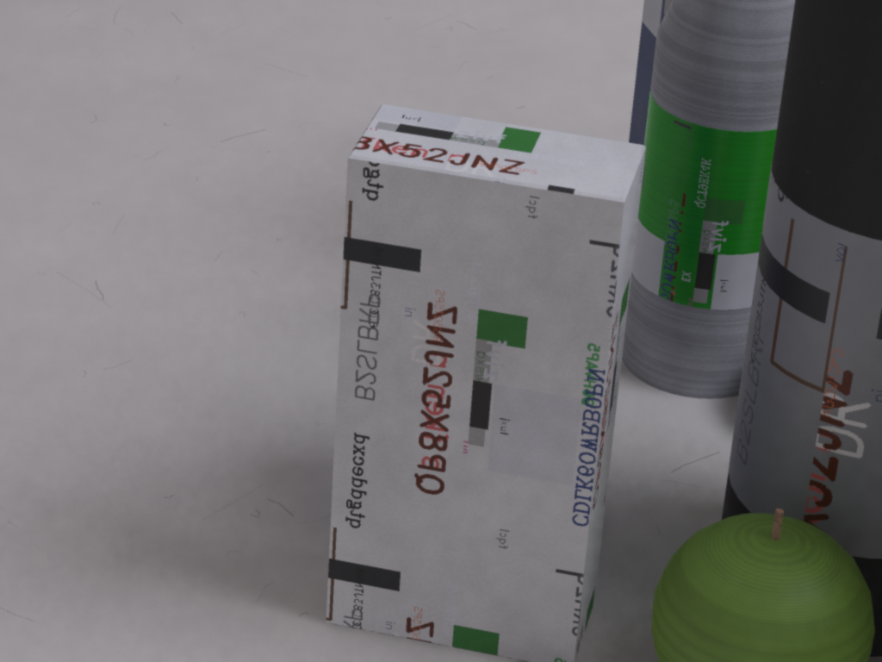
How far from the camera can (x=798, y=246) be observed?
0.78m

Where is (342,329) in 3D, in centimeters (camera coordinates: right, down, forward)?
(-3.1, 0.0, 77.4)

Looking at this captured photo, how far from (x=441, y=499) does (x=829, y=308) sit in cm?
13.7

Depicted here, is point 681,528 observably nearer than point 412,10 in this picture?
Yes

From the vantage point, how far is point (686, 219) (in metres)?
0.94

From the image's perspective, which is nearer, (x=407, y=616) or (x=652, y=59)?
(x=407, y=616)

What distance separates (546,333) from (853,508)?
125mm

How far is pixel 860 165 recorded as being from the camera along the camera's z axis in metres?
0.75

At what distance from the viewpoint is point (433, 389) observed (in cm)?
77.6

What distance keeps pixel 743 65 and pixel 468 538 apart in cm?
21.5

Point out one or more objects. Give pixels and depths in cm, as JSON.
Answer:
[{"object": "box", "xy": [478, 379], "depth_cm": 77.1}]

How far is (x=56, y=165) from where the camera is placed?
1.11m

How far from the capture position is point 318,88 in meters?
1.20

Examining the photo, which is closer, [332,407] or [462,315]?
[462,315]

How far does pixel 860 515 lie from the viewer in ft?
2.64

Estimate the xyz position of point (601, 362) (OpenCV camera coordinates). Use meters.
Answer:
(0.049, 0.010, 0.758)

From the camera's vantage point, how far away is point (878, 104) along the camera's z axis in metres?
0.74

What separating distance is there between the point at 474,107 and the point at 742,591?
47.2 centimetres
